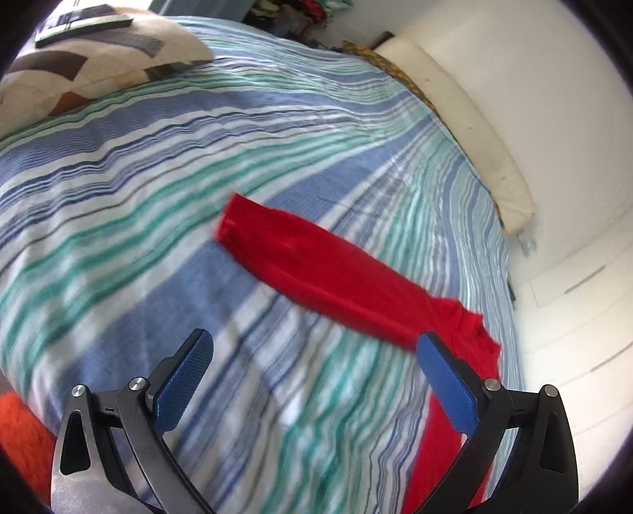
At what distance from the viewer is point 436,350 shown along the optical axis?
0.081 meters

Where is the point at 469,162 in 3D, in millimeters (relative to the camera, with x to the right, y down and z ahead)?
(964, -602, 1200)

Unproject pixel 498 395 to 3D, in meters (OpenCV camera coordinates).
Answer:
(0.058, 0.043, 0.051)

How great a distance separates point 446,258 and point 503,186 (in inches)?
51.23

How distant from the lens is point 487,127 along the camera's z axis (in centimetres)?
109.8

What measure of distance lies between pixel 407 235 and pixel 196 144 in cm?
35.8

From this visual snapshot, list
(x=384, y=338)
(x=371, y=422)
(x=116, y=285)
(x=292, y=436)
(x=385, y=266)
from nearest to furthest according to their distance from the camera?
(x=116, y=285)
(x=292, y=436)
(x=371, y=422)
(x=384, y=338)
(x=385, y=266)

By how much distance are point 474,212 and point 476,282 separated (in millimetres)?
751

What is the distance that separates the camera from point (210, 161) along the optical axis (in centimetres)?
21.2

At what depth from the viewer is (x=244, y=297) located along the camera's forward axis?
176 millimetres

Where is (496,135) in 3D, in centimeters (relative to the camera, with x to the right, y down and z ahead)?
(118.8, -80.7, 109.9)

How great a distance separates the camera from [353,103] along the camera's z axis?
73.7 centimetres

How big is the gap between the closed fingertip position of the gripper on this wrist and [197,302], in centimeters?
8.1

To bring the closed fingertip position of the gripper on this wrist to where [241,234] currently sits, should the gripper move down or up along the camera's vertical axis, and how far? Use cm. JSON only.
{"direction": "up", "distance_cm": 5.6}

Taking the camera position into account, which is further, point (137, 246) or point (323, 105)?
point (323, 105)

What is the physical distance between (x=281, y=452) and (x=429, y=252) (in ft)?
1.409

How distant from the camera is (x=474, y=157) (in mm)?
1202

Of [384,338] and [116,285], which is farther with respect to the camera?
[384,338]

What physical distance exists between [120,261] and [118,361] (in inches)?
2.65

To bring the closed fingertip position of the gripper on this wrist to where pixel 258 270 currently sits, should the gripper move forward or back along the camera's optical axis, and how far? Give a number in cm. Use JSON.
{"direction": "forward", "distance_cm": 6.1}

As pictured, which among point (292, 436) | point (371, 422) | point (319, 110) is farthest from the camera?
point (319, 110)

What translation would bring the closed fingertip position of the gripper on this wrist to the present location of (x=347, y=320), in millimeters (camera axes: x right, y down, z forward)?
(32, 22, 95)

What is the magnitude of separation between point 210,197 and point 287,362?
151 mm

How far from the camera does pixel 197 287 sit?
156 millimetres

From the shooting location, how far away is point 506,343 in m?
0.607

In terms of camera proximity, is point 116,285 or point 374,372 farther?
point 374,372

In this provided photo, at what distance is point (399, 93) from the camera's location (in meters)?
1.081
